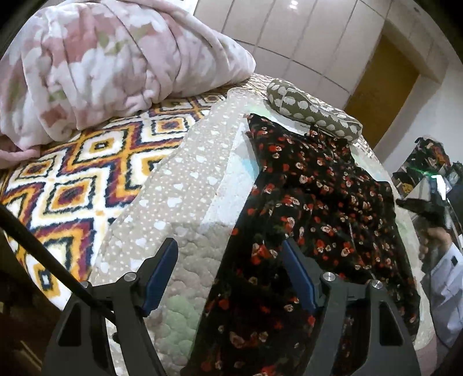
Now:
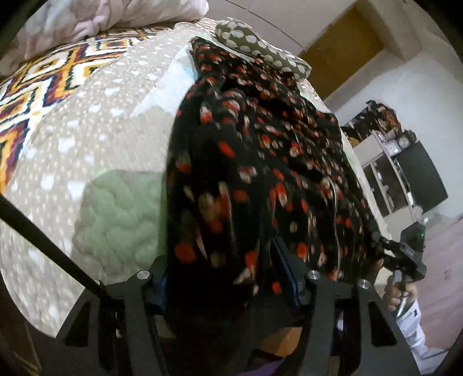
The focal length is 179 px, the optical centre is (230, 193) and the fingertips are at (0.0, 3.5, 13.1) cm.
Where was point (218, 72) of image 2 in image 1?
[278, 174]
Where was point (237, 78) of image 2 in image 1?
[298, 175]
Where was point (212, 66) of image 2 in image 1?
[272, 163]
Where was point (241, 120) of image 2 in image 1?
[296, 233]
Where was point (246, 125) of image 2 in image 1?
[302, 235]
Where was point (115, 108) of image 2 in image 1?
[179, 226]
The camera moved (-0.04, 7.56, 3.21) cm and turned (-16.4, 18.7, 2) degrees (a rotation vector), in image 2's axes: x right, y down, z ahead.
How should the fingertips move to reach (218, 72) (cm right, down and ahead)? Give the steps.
Same point in image 1: (278, 174)
Lens distortion: too large to triangulate
Depth: about 22.6 cm
Right of the camera: about -1.8 cm
Down from the camera: about -18.5 cm
Offset = (right, down, depth) - fingertips = (-1.8, -18.5, 22.6) - (0.0, 3.5, 13.1) = (-1.8, -22.0, 9.5) cm
Between the fingers? no
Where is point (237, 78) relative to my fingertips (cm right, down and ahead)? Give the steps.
Same point in image 1: (298, 175)
Lens distortion: too large to triangulate
Depth: about 25.2 cm
Right of the camera: about 1.2 cm
Down from the camera: about -19.3 cm
Offset = (right, down, depth) - fingertips = (1.2, -19.3, 25.2) - (0.0, 3.5, 13.1) = (1.2, -22.8, 12.1) cm
Between the fingers? no
